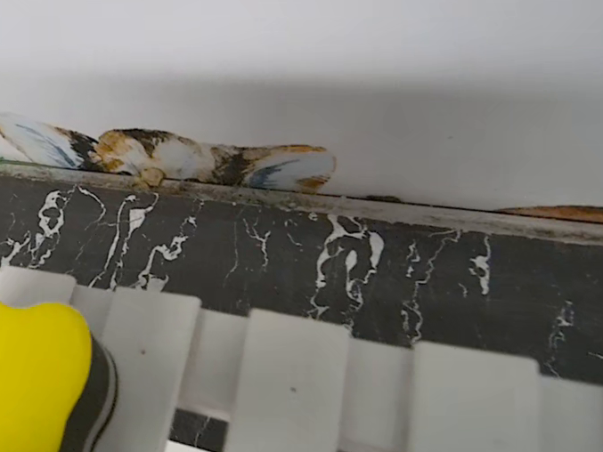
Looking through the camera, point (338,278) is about 0.455 meters away.
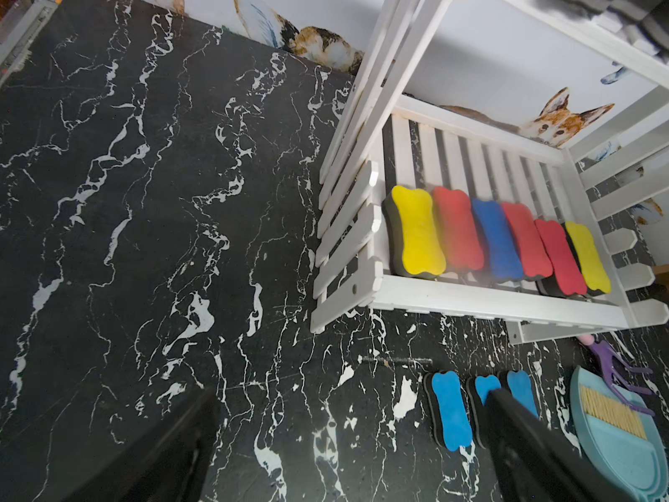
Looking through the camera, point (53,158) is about 0.306 meters away.
